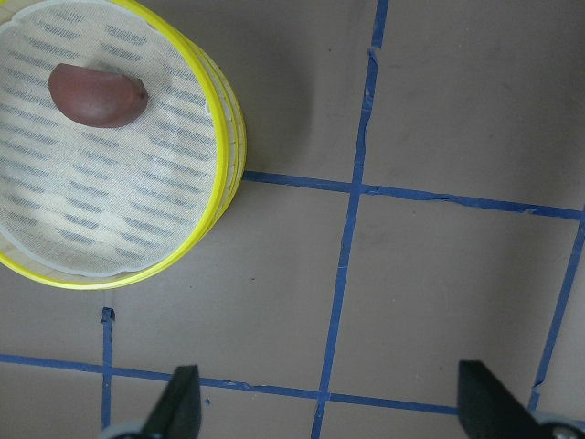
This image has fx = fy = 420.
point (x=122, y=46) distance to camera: 32.6 cm.
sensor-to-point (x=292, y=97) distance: 40.7 cm.
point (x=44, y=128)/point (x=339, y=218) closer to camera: Point (x=44, y=128).
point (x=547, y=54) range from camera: 39.5 cm.
